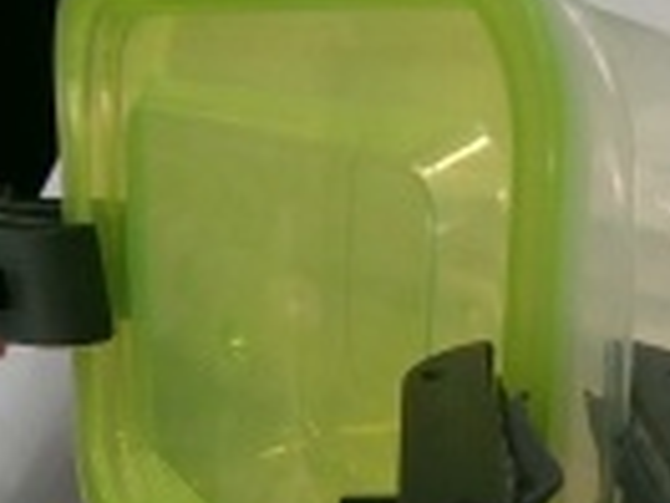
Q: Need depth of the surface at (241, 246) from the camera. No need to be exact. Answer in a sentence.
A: I'd estimate 8 inches.
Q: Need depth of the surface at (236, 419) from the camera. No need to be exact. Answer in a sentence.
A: I'd estimate 8 inches.
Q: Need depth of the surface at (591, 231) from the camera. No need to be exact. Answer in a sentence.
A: I'd estimate 3 inches.
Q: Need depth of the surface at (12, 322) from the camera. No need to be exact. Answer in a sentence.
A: I'd estimate 9 inches.
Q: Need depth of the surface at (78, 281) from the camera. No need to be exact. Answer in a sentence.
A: I'd estimate 9 inches.
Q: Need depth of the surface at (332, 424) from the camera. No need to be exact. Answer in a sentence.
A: I'd estimate 7 inches.
